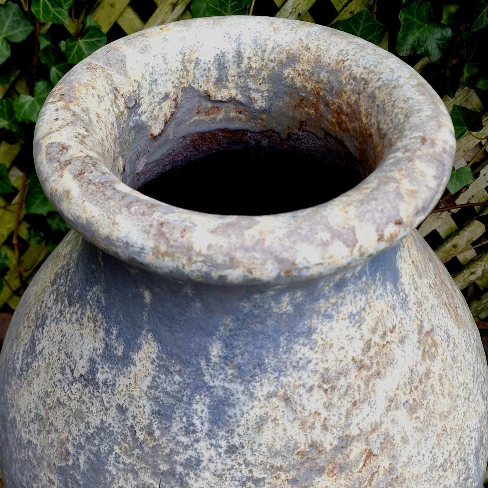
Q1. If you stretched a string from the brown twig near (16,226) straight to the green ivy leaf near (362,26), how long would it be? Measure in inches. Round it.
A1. 17 inches

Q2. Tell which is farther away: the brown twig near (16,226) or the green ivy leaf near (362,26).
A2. the brown twig

